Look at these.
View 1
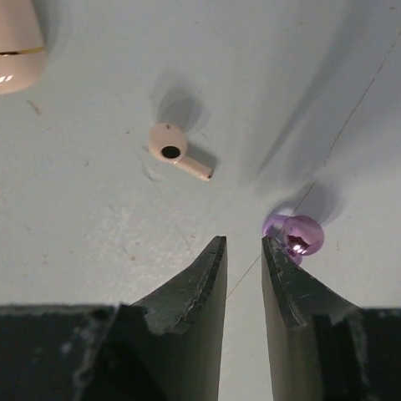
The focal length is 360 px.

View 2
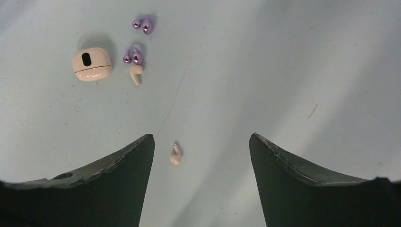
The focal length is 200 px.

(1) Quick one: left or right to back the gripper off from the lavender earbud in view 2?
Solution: right
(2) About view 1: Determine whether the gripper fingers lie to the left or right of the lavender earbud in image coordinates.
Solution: left
